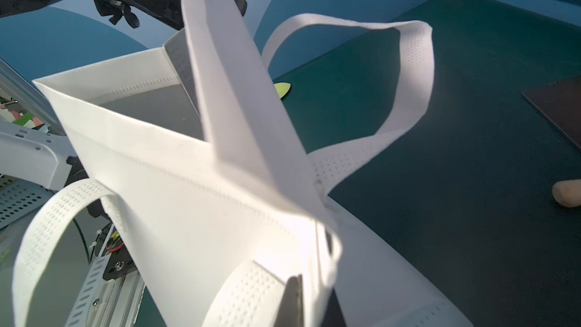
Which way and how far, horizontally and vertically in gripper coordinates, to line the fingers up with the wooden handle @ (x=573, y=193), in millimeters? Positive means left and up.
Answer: [-241, -52]
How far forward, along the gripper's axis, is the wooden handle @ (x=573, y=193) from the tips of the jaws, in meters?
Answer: 0.133
